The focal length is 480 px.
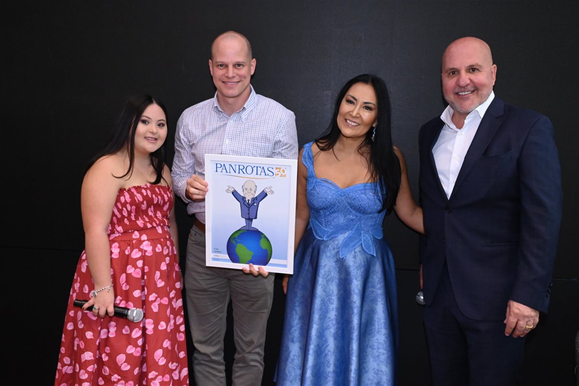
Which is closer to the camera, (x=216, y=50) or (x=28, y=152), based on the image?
(x=216, y=50)

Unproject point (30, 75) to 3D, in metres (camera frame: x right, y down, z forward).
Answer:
(-1.69, -0.76, 3.11)

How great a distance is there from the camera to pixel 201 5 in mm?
2877

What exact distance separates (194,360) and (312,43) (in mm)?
1945

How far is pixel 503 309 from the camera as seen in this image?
1.99 metres

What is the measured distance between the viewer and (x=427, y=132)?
7.55ft

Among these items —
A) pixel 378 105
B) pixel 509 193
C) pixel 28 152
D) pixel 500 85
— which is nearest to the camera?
pixel 509 193

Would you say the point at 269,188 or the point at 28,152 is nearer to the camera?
the point at 269,188

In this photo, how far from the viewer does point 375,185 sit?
7.43 feet

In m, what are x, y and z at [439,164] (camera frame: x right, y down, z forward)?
(0.67, -0.13, 2.12)

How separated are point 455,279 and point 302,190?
0.84m

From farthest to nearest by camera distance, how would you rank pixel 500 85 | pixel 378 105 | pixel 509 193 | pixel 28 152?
pixel 28 152, pixel 500 85, pixel 378 105, pixel 509 193

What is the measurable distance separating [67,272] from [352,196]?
2135mm

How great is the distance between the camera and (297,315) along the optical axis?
2.34m

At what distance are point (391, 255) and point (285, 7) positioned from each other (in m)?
1.56

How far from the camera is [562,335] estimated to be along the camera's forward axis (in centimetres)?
287

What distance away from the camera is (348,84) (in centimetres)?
234

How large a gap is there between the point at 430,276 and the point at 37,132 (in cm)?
263

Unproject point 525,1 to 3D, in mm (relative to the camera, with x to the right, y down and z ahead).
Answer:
(1296, -1050, 2625)

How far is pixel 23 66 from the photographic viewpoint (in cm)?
310

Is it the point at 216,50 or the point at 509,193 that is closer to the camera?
the point at 509,193

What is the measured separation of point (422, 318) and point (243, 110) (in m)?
1.70

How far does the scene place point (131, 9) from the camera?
2.94 metres
